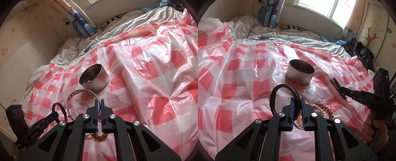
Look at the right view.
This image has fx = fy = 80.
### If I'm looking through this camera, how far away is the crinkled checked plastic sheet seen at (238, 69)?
20.4 cm.

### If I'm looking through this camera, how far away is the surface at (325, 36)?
109.7 cm.

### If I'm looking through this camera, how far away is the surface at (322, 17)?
84.4 cm.

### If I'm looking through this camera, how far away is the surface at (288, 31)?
77.8 cm.

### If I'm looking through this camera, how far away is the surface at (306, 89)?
25.0 cm.

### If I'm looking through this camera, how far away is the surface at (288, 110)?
9.0 cm.

